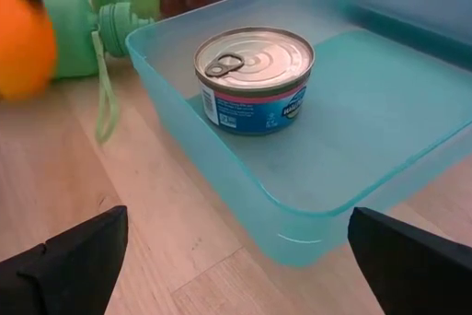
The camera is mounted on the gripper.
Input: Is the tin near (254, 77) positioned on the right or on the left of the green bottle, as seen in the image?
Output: right
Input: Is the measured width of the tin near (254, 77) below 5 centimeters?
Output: no
